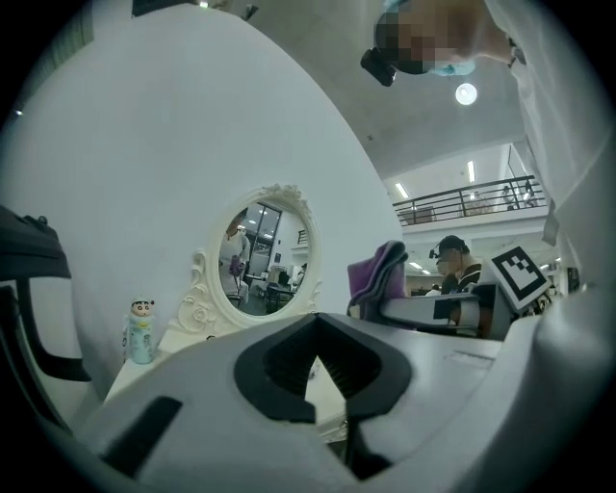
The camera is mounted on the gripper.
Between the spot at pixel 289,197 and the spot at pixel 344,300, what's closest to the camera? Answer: the spot at pixel 289,197
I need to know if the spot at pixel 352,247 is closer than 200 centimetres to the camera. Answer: yes
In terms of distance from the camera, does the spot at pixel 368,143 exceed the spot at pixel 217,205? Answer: yes
